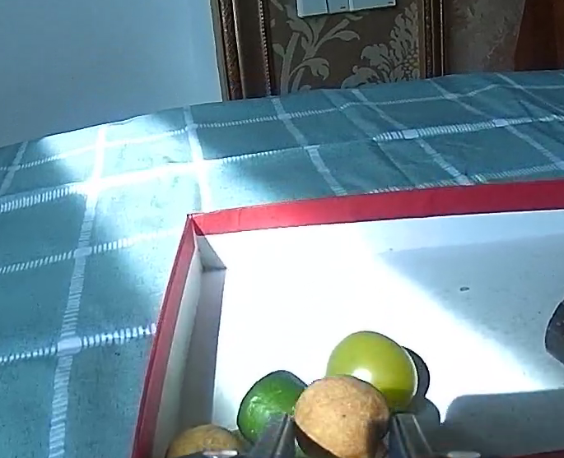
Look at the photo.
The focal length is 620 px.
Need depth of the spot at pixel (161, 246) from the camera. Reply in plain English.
Roughly 38.3 centimetres from the viewpoint.

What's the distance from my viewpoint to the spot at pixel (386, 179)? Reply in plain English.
Looks like 43.9 centimetres.

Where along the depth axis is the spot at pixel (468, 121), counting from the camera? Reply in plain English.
54.0 centimetres.

